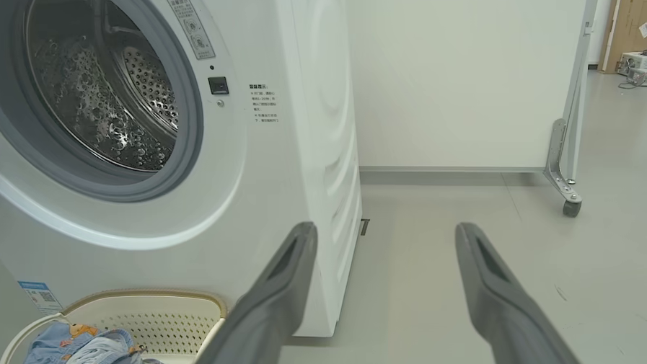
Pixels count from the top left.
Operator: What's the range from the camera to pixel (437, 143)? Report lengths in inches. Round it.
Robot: 41 in
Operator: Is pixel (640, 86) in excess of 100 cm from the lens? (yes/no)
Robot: Yes
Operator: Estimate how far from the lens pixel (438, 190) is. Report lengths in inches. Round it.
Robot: 44 in
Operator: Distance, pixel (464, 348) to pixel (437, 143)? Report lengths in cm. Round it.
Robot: 63 cm
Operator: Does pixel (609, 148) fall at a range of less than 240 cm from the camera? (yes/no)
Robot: Yes
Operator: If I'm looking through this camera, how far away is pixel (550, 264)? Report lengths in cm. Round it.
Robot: 73 cm
